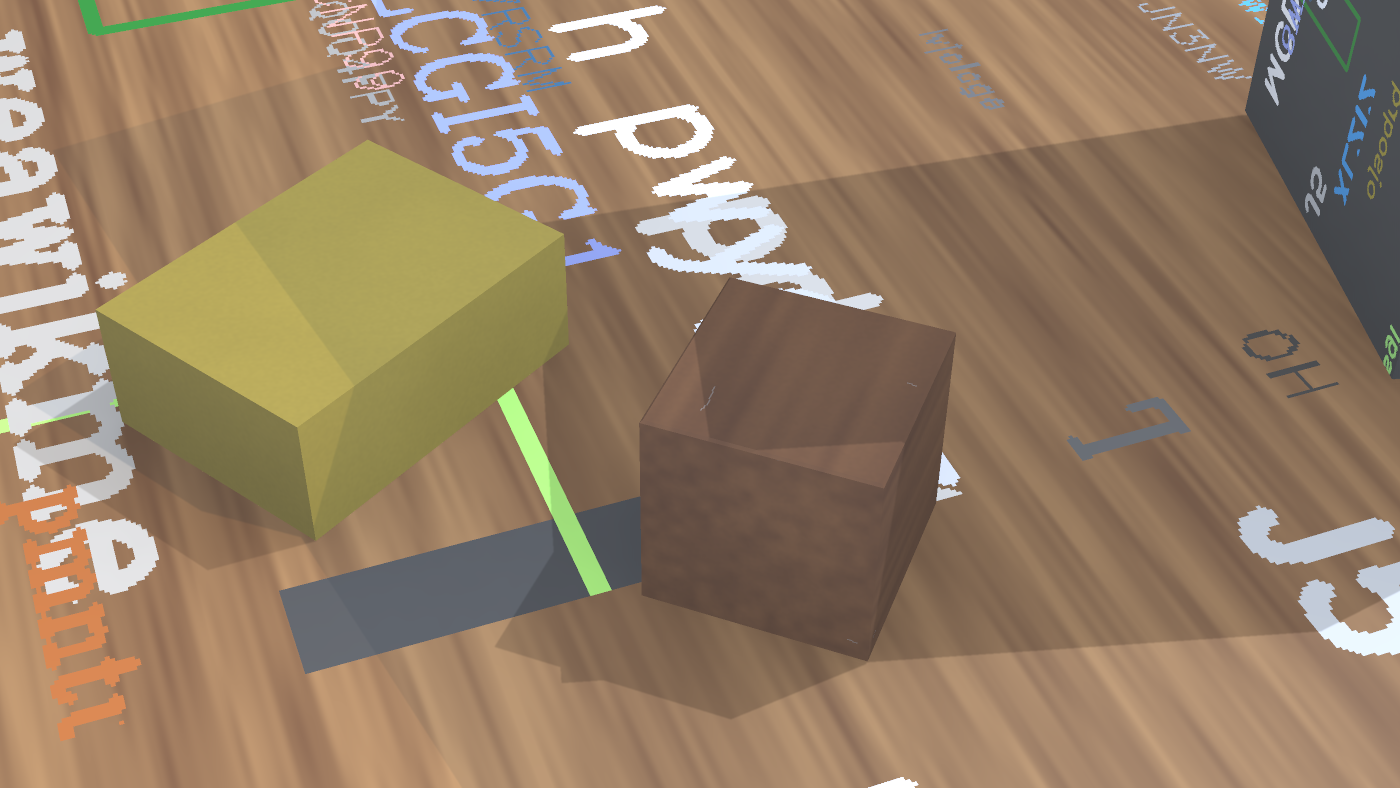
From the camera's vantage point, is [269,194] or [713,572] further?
[269,194]

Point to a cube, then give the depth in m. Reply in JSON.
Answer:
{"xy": [793, 465], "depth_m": 0.236}

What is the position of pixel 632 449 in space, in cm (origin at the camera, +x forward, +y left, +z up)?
(28.2, 0.9, -0.8)

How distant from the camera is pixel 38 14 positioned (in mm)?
370

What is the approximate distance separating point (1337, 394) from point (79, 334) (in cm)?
18.5

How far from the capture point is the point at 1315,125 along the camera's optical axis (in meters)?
0.32

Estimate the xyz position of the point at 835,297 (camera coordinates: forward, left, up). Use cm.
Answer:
(30.8, -2.1, 1.5)

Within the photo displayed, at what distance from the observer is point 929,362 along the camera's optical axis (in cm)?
24.9

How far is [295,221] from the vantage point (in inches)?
11.33

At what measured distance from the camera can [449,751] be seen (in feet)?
0.79

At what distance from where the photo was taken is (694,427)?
240 mm

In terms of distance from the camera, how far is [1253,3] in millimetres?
376

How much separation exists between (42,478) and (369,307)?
0.05 meters

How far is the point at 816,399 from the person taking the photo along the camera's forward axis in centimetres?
24.4

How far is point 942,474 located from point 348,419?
0.08m

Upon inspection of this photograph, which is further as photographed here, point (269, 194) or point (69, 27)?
point (69, 27)

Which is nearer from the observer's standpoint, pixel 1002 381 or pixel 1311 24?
pixel 1002 381

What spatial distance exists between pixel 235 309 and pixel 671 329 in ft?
0.21
